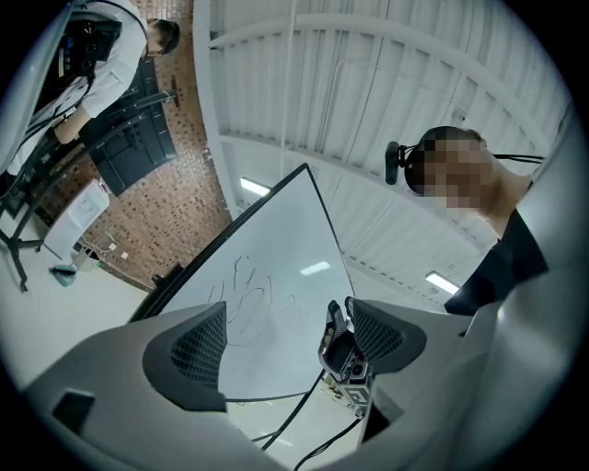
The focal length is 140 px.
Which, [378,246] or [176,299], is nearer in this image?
[176,299]

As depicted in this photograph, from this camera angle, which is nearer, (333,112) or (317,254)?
(317,254)

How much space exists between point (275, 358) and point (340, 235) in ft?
7.814

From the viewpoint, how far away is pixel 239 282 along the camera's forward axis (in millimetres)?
341

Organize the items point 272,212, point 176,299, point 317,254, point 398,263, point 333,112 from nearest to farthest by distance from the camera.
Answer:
point 176,299, point 272,212, point 317,254, point 333,112, point 398,263

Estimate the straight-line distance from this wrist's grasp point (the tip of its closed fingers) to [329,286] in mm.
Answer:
696

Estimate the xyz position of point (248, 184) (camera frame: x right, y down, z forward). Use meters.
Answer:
(-0.764, -0.869, 2.282)

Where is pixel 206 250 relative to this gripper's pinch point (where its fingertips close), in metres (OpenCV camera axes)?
(-0.199, -0.016, 0.172)

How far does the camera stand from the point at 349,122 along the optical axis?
1.272m

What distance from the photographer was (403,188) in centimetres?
138.9

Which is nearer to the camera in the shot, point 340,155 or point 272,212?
point 272,212

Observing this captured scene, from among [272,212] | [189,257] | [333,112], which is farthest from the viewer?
[189,257]

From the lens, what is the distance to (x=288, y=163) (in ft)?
6.337

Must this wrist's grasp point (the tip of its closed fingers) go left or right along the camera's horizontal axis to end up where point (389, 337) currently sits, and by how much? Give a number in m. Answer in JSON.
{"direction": "right", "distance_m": 0.037}

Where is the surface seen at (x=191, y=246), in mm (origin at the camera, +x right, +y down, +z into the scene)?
(-2033, 244, 2464)

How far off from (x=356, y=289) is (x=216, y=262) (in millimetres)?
3944

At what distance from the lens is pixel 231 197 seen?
2819 millimetres

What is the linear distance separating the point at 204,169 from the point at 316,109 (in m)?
2.010

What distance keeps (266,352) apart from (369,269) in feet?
9.581

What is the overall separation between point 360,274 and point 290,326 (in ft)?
9.576

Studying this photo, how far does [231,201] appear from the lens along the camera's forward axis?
2.868 m

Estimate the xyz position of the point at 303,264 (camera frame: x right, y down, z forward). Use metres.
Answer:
(0.046, 0.122, 0.547)

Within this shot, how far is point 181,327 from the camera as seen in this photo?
43 millimetres

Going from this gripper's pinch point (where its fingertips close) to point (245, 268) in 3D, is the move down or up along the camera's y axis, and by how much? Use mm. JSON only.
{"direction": "down", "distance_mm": 38}

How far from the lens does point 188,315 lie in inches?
2.10

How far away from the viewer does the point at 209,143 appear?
1897 mm

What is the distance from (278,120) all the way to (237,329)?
85.86 inches
